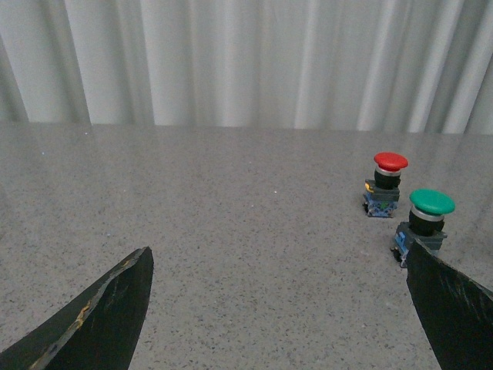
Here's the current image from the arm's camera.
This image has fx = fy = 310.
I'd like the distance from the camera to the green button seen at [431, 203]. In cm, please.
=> 27.2 centimeters
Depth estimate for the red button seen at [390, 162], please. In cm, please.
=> 34.9 centimeters
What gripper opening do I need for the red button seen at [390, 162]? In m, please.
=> 0.035 meters
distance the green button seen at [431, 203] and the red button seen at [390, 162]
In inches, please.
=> 3.5 inches
